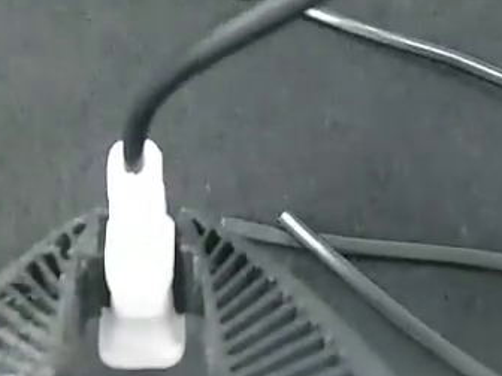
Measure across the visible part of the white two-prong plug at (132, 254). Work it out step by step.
Real size ≈ 1.3 cm
Edge pixels: (105, 254), (175, 254)
Apparent size = 175 − 105 = 70 px
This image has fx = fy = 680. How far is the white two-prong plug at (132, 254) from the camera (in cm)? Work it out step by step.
Depth = focal length × real size / apparent size = 680 × 1.3 / 70 = 12.6 cm
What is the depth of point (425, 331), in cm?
17.9
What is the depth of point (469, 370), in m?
0.17
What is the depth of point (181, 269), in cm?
12.2
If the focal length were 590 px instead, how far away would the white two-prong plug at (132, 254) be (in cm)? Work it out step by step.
Depth = focal length × real size / apparent size = 590 × 1.3 / 70 = 11.0 cm
